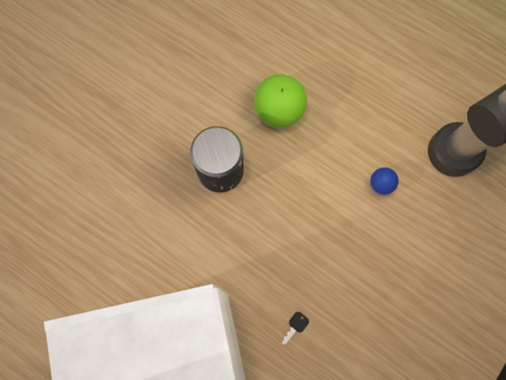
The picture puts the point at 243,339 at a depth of 30.0 in.
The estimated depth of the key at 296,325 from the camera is 30.1 in.
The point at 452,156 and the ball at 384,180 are 4.5 in apart.
